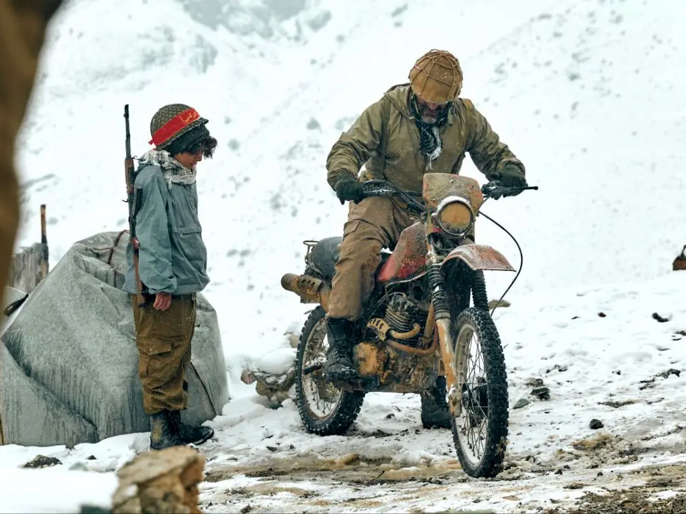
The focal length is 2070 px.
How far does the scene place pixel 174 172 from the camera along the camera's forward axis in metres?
13.3

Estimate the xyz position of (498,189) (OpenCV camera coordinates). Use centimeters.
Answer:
(89, -38, 1178)

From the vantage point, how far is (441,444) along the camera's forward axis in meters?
12.6

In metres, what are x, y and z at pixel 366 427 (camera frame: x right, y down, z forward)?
(0.16, 1.18, 14.29)

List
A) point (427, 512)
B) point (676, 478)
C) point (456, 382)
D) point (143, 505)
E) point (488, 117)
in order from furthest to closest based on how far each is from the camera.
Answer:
point (488, 117)
point (456, 382)
point (676, 478)
point (427, 512)
point (143, 505)

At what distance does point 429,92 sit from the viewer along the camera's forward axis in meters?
12.2

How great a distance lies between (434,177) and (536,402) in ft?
10.1

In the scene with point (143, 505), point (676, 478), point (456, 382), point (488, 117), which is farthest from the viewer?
point (488, 117)

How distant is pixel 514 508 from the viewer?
7.58 m

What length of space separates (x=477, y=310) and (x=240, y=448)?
3260 mm

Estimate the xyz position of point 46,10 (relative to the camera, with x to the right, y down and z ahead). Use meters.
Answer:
(-0.36, -0.30, 2.52)

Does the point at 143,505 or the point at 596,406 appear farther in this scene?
the point at 596,406

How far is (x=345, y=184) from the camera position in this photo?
471 inches

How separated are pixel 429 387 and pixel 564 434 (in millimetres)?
1043

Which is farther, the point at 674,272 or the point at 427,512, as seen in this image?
the point at 674,272

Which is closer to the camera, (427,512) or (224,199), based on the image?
(427,512)

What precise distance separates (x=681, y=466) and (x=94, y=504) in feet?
17.1

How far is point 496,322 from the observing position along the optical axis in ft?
62.4

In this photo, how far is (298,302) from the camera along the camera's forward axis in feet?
94.6

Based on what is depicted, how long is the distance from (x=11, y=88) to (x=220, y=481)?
8.58 metres

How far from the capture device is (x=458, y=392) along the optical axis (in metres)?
10.6

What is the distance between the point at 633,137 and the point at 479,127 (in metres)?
22.1

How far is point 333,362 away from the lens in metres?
12.8
